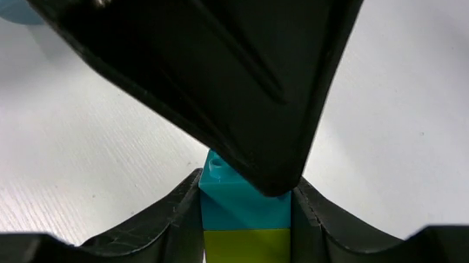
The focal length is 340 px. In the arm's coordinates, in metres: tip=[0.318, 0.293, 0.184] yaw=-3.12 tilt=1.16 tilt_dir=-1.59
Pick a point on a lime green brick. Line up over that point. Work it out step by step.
Lime green brick: at (242, 250)
Spot straight below the gripper: (246, 177)
Offset right in the image ≈ -0.003 m
Offset up in the image ≈ -0.030 m
Image right, in the arm's axes = (cos(yaw), sin(yaw)) = (cos(-3.12), sin(-3.12)) = (-1.000, -0.022)
Image up, in the arm's axes = (-sin(yaw), cos(yaw)) = (0.022, -1.000)
Move = offset right * image right + offset up * image up = -0.003 * (-1.000, -0.022) + (-0.030) * (0.022, -1.000) = (0.002, 0.030) m
Target = tip + move = (0.318, 0.293) + (0.002, 0.030) = (0.320, 0.323) m
Distance to move = sqrt(0.002^2 + 0.030^2) = 0.030 m
Lined up to begin with (within 0.02 m)? 0.030 >= 0.02, so no
